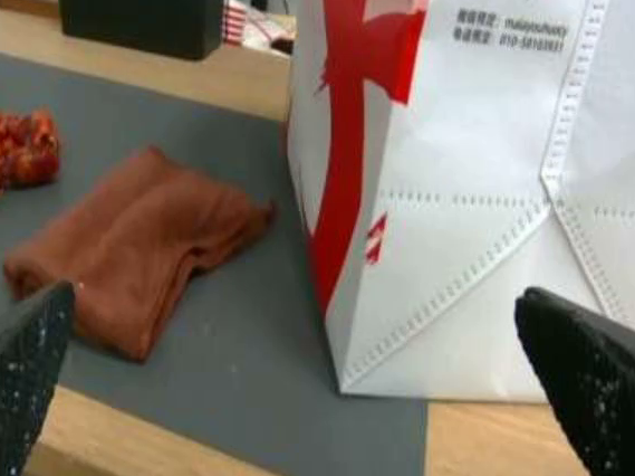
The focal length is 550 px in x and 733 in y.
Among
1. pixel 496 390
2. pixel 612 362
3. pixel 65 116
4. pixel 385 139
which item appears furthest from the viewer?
pixel 65 116

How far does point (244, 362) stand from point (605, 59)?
8.79 inches

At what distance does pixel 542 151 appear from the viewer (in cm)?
29.2

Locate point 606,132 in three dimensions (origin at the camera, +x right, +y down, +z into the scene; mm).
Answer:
(145, -39, 297)

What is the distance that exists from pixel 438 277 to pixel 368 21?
0.11 m

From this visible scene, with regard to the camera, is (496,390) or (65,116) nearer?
(496,390)

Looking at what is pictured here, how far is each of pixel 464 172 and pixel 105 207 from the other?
242 mm

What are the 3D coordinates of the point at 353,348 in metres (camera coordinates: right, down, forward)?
(0.020, 0.047, 0.309)

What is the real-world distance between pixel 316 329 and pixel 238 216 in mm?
110

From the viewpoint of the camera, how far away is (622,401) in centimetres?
9.9

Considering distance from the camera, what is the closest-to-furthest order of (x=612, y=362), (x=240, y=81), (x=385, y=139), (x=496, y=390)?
(x=612, y=362), (x=385, y=139), (x=496, y=390), (x=240, y=81)

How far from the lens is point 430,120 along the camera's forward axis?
0.27m

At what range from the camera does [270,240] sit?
1.444 feet

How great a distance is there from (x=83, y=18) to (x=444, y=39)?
0.67 meters

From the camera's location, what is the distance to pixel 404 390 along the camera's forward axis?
32.7 cm

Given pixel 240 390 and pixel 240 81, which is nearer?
pixel 240 390

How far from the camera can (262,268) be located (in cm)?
40.8

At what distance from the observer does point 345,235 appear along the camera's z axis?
0.32 meters

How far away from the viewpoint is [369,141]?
0.941 ft

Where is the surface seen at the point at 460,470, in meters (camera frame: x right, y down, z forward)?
(0.076, 0.095, 0.300)

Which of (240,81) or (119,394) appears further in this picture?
(240,81)

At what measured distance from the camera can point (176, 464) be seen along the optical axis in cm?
26.6

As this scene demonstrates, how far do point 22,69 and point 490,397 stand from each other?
0.61 meters
